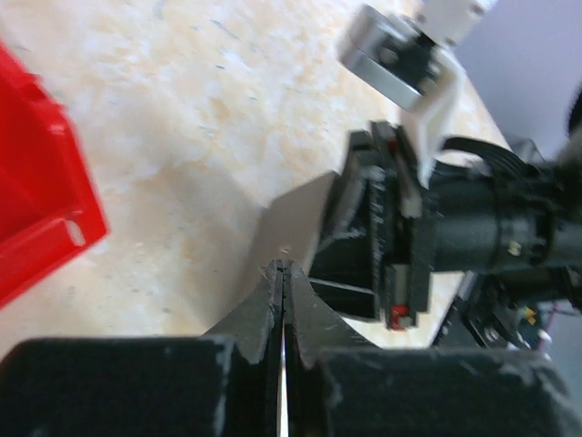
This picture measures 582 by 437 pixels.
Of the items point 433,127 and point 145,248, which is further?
point 145,248

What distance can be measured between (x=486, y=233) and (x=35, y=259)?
20.8 cm

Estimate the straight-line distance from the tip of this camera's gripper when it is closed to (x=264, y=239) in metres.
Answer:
0.125

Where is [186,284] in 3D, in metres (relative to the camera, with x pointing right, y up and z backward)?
(-0.065, -0.041, -0.243)

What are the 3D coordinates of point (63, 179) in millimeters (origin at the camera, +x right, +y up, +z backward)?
(-96, 16, -163)

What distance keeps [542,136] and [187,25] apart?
610 mm

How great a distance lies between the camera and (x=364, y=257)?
0.219m

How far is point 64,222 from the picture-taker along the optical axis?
17.2 cm

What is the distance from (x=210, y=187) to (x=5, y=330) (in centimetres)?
14.1

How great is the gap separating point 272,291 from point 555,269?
1.302ft

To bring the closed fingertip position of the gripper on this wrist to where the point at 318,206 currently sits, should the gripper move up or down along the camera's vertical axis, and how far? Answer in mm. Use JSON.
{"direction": "up", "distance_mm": 26}

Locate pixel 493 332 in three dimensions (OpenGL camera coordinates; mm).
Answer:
(214, -121, -416)

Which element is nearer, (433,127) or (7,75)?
(7,75)

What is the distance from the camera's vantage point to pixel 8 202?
196mm

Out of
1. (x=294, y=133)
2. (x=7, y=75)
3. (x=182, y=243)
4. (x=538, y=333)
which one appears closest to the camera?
(x=7, y=75)

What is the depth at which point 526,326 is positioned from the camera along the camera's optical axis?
46.6cm

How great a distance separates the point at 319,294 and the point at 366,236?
5.6 centimetres

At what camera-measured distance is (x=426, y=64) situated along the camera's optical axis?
15.5 centimetres

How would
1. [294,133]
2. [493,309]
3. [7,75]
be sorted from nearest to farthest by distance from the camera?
[7,75], [294,133], [493,309]

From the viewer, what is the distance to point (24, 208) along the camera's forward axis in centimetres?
19.9

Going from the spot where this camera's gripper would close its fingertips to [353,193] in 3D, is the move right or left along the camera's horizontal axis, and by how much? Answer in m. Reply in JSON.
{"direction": "right", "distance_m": 0.032}

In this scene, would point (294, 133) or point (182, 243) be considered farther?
point (294, 133)

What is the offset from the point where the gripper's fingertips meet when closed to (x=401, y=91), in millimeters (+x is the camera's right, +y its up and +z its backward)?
(48, 71, -12)

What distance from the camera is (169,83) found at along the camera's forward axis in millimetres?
274

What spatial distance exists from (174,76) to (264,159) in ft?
0.290

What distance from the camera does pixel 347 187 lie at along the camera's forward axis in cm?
19.7

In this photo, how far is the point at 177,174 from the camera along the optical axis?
0.259 meters
